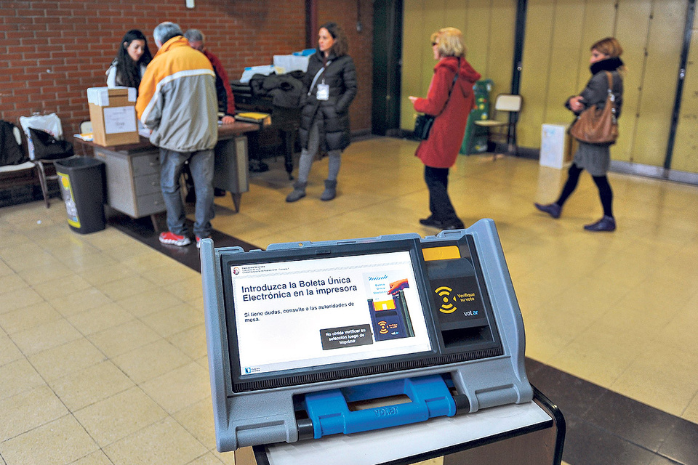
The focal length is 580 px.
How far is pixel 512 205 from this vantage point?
559 centimetres

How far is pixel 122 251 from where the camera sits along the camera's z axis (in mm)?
4398

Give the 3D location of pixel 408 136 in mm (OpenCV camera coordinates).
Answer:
(919, -1477, 8922)

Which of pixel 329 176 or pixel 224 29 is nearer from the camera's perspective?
pixel 329 176

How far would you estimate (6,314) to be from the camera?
3.41 m

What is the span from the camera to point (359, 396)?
1.33 meters

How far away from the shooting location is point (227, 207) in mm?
5496

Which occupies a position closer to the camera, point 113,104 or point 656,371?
point 656,371

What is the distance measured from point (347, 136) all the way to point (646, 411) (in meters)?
3.70

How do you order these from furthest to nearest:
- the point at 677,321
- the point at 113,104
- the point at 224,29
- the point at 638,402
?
the point at 224,29 → the point at 113,104 → the point at 677,321 → the point at 638,402

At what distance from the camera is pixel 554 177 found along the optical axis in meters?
6.71

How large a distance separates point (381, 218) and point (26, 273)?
2.80 m

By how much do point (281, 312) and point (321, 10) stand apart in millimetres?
7280

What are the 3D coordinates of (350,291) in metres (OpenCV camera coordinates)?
(0.00, 0.14, 1.39)

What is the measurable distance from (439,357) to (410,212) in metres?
4.07

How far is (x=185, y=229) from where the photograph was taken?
4.54 metres

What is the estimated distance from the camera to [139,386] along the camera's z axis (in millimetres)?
2734

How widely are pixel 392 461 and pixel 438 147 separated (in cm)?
352

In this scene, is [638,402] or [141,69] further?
[141,69]

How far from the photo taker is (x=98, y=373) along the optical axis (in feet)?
9.31

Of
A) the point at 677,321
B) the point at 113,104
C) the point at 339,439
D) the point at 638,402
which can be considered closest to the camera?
the point at 339,439

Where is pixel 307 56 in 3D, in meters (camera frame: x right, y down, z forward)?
(-0.51, -2.15, 7.11)

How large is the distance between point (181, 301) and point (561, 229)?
3.18 meters
